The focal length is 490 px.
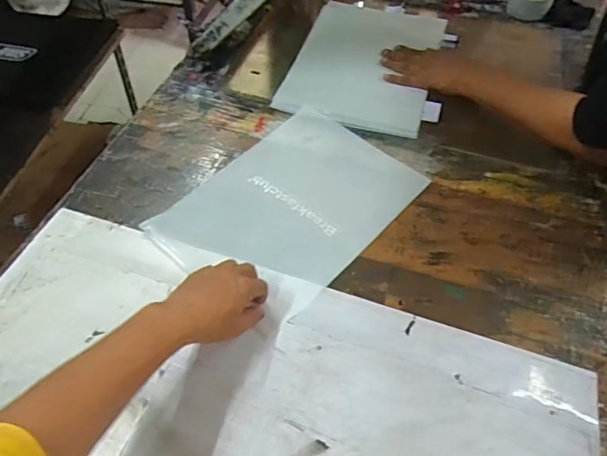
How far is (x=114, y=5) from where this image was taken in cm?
250.6

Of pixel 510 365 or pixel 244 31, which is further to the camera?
pixel 244 31

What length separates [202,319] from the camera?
0.476 metres

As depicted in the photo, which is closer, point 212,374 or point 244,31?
point 212,374

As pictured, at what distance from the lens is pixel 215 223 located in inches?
26.61

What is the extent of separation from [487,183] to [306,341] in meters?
0.383

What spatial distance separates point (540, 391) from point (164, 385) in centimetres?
41.0

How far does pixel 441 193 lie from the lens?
725 millimetres

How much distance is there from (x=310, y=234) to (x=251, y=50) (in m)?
0.559

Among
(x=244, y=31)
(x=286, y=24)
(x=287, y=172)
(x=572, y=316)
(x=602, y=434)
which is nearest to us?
(x=602, y=434)

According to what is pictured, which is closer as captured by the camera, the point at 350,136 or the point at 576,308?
the point at 576,308

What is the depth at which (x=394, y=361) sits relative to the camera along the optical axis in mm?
561

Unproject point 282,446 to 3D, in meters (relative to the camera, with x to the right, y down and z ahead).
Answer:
(-0.021, 0.221, 0.501)

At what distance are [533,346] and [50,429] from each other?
20.13 inches

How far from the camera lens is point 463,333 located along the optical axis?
593 millimetres

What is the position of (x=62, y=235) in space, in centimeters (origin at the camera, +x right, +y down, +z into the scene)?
(-33.4, 1.1, 66.2)

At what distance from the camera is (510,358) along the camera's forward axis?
573 millimetres

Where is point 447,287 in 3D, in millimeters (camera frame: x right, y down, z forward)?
(182, 75, 631)

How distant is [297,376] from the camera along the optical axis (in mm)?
543

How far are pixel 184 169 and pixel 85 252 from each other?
0.197 m

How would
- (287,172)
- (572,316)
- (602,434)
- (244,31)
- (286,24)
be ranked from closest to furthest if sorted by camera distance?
(602,434) → (572,316) → (287,172) → (244,31) → (286,24)

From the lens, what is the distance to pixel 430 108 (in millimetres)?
847

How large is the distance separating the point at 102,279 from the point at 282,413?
0.931 feet
